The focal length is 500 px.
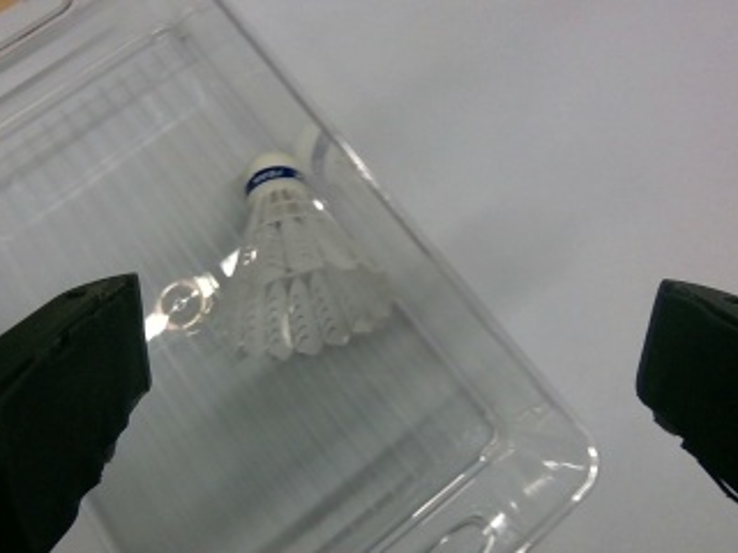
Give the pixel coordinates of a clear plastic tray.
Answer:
(501, 459)

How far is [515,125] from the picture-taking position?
23.3cm

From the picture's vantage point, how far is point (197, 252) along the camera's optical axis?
216mm

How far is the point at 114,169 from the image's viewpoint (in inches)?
8.80

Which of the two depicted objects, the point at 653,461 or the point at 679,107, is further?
the point at 679,107

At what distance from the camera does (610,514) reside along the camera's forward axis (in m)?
0.197

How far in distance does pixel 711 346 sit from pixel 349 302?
5.66 inches

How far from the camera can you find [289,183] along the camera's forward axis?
0.639 ft

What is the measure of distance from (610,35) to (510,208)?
10.3cm

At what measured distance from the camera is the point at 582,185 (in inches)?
8.93

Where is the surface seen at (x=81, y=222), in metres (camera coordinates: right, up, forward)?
(-0.129, 0.024, 0.217)

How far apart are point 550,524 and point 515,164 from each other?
15.0 cm

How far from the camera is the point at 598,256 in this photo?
0.721ft

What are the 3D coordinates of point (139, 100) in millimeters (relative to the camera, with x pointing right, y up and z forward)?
(-109, 84, 231)

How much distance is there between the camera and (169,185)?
0.223 metres

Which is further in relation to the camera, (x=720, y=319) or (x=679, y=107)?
(x=679, y=107)

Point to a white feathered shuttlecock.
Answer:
(296, 270)

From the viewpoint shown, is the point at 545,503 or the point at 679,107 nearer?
the point at 545,503

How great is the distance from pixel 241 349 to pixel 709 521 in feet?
0.641
